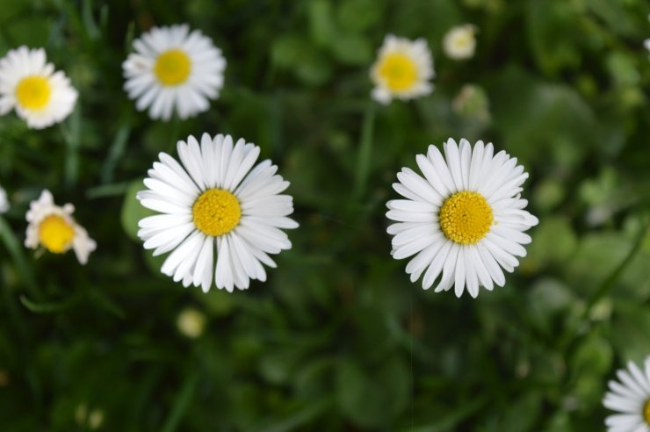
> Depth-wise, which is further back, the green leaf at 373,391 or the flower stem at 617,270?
the green leaf
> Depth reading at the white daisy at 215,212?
13.8 centimetres
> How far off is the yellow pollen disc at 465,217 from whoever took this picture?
13.5 centimetres
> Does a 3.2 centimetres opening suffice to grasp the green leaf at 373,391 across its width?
yes
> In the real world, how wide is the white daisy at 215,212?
2.2 centimetres
